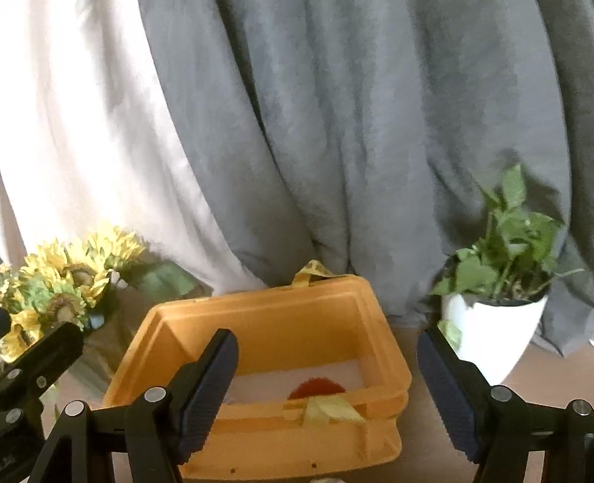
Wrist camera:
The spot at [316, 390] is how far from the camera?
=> 0.301 m
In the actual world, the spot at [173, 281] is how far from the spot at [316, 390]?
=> 0.249 m
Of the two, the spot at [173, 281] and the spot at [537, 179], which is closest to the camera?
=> the spot at [537, 179]
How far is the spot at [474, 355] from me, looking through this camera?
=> 0.299 m
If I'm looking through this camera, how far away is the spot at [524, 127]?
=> 0.269 m
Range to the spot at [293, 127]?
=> 0.348 m
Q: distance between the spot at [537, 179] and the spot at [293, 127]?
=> 0.313 m
